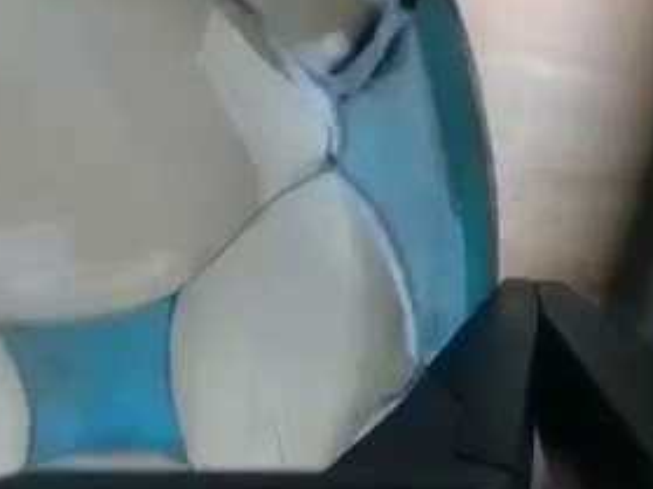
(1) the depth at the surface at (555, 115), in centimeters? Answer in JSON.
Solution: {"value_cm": 11.8}
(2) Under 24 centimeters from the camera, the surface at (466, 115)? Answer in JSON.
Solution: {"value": true}
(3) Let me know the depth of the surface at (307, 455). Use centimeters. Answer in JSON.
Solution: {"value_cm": 13.4}
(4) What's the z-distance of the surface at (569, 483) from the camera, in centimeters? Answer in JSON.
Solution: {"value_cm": 8.1}
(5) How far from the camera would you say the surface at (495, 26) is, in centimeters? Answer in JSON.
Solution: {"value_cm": 10.9}
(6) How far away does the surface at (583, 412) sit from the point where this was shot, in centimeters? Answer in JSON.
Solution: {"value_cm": 7.4}
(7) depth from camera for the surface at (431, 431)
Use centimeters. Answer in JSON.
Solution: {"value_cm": 6.4}
